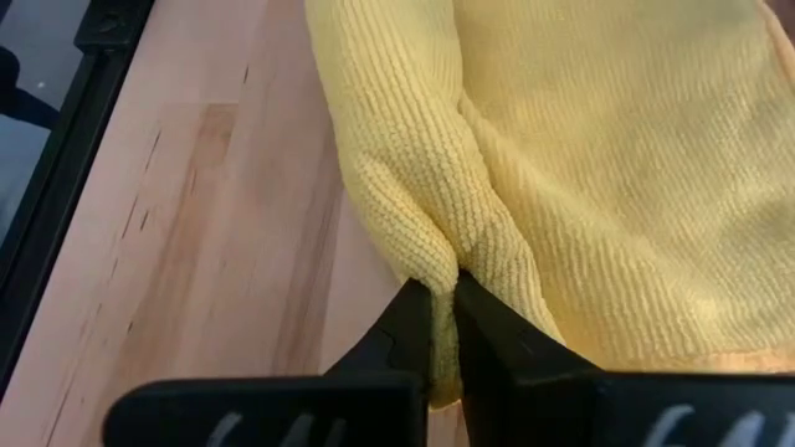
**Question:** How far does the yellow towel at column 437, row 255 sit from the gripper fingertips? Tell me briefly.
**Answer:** The yellow towel at column 437, row 255 lies roughly 1.5 centimetres from the fingertips.

